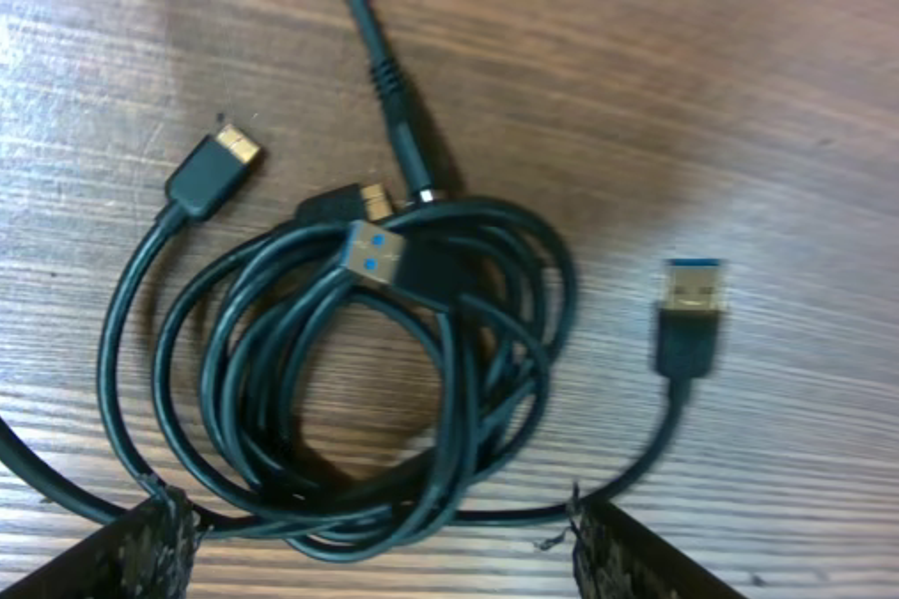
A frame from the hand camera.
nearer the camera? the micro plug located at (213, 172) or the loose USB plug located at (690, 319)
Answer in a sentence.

Between the micro plug located at (213, 172) and the loose USB plug located at (690, 319), the lens is nearest to the micro plug.

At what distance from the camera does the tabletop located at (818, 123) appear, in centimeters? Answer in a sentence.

Looking through the camera, the tabletop located at (818, 123) is about 19.7 cm away.

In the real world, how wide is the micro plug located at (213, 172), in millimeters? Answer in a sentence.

The micro plug located at (213, 172) measures 15 mm across.

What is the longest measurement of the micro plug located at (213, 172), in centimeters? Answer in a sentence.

Taking its longest dimension, the micro plug located at (213, 172) measures about 2.7 cm.

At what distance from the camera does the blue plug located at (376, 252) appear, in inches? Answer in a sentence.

Seen from the camera, the blue plug located at (376, 252) lies at a depth of 5.4 in.

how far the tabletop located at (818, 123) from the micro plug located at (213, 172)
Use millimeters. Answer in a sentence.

Between the tabletop located at (818, 123) and the micro plug located at (213, 172), the distance is 202 mm.

